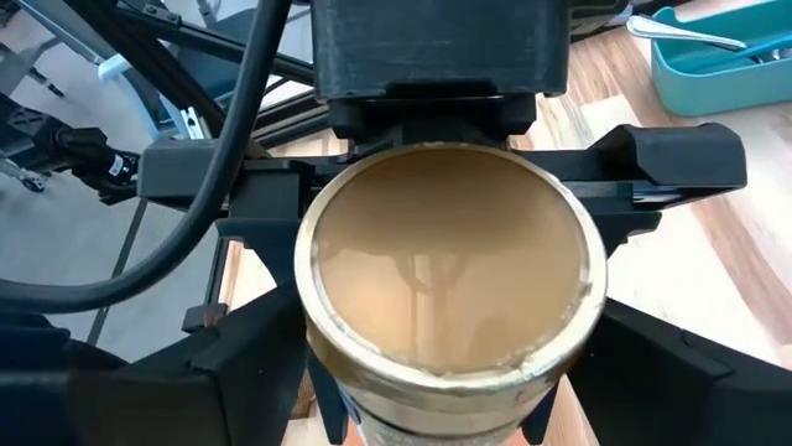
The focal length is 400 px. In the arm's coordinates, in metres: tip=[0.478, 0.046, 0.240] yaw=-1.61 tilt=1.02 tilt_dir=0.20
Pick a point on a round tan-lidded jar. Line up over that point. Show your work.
Round tan-lidded jar: at (449, 253)
Where the gripper would land: (435, 293)
Offset right in the image: about 0.012 m
Offset up in the image: about -0.008 m (measured parallel to the ground, though from here the point appears above the landing spot)
Image right, in the arm's axes = (cos(yaw), sin(yaw)) = (cos(-1.61), sin(-1.61)) = (-0.039, -0.999)
Image up, in the arm's axes = (-sin(yaw), cos(yaw)) = (0.999, -0.039)
Move = offset right * image right + offset up * image up = 0.012 * (-0.039, -0.999) + (-0.008) * (0.999, -0.039) = (-0.008, -0.012) m
Goal = tip + move = (0.478, 0.046) + (-0.008, -0.012) = (0.470, 0.034) m
Distance to move = sqrt((-0.008)^2 + (-0.012)^2) = 0.014 m
Lined up before moving (within 0.02 m)? 0.014 < 0.02, so yes
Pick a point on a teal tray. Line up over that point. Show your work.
Teal tray: at (738, 84)
Where the gripper would land: (435, 293)
Offset right in the image: about 0.220 m
Offset up in the image: about 0.244 m
Image right, in the arm's axes = (cos(yaw), sin(yaw)) = (cos(-1.61), sin(-1.61)) = (-0.039, -0.999)
Image up, in the arm's axes = (-sin(yaw), cos(yaw)) = (0.999, -0.039)
Move = offset right * image right + offset up * image up = 0.220 * (-0.039, -0.999) + 0.244 * (0.999, -0.039) = (0.235, -0.229) m
Goal = tip + move = (0.478, 0.046) + (0.235, -0.229) = (0.713, -0.183) m
Distance to move = sqrt(0.235^2 + (-0.229)^2) = 0.328 m
Lined up before moving (within 0.02 m)? 0.328 >= 0.02, so no
